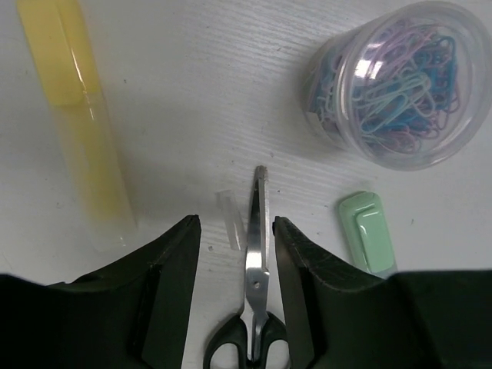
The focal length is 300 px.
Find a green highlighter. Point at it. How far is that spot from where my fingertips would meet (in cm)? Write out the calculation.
Where the fingertips would meet: at (236, 221), depth ≈ 14.9 cm
Green highlighter: at (361, 211), depth ≈ 16.1 cm
Forward = object depth − fingertip depth = 16.1 − 14.9 = 1.2 cm
Right of the fingertips ≈ 6.7 cm
Down from the fingertips ≈ -0.4 cm
Distance = √(forward² + right² + down²) = √(1.2² + 6.7² + (-0.4)²) = 6.8 cm
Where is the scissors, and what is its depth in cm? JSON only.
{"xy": [251, 332], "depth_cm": 18.9}
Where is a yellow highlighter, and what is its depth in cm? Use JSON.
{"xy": [55, 30], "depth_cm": 11.9}
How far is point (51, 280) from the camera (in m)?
0.17
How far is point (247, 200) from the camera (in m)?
0.17
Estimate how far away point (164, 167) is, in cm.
15.6
